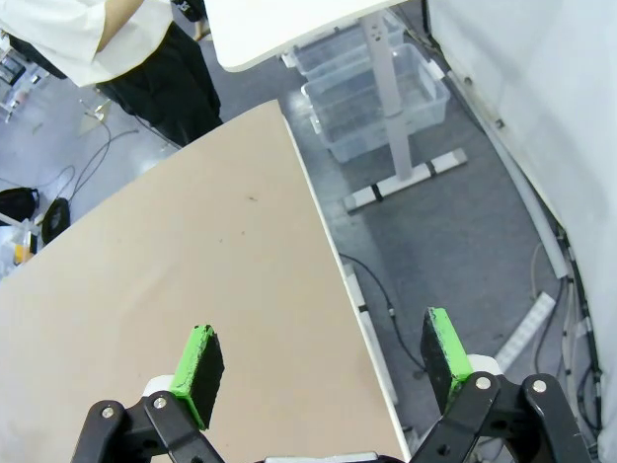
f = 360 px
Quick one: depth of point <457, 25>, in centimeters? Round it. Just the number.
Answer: 110
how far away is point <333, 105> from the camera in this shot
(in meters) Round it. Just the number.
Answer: 1.50
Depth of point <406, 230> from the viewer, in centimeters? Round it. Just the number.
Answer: 125
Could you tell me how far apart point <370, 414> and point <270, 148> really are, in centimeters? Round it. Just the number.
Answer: 35
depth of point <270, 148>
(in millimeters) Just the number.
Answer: 469
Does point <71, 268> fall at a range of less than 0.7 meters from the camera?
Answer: Yes
